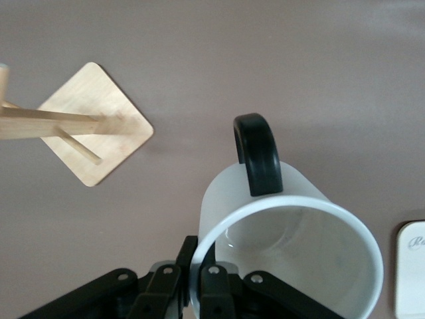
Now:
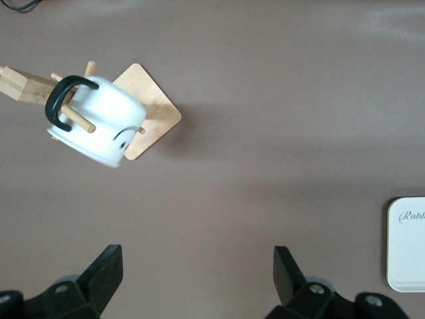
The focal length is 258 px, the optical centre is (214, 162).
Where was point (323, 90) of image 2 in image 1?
[326, 98]
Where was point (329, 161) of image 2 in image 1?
[332, 181]
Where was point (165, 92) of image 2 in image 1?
[131, 99]
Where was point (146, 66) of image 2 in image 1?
[105, 66]
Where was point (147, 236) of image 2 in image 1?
hidden
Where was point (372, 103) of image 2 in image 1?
[382, 113]
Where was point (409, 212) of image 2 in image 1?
[420, 238]
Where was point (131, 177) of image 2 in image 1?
[92, 207]
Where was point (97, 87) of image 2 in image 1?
moved
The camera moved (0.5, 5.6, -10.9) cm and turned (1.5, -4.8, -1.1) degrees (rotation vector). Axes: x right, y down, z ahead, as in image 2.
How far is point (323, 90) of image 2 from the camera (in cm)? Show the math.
Match in image 1: (326, 98)
Lens distortion: small
Corrected for the turn = (326, 98) rotated by (-1.5, 4.8, 1.1) degrees = (353, 105)
Disparity in x = 353 - 323 = 30 px
Pixels from centre = 353 - 214 = 139 px
Depth = (focal length · move right - pixels from centre · move ahead) / disparity = (258 · 0.5 - 139 · (-10.9)) / 30 = (129 - (-1515.1)) / 30 = 1644.1 / 30 = 54.8 cm
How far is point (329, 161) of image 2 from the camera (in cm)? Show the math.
Match in image 1: (332, 181)
Lens distortion: small
Corrected for the turn = (332, 181) rotated by (-1.5, 4.8, 1.1) degrees = (359, 191)
Disparity in x = 359 - 329 = 30 px
Pixels from centre = 359 - 214 = 145 px
Depth = (focal length · move right - pixels from centre · move ahead) / disparity = (258 · 0.5 - 145 · (-10.9)) / 30 = (129 - (-1580.5)) / 30 = 1709.5 / 30 = 57.0 cm
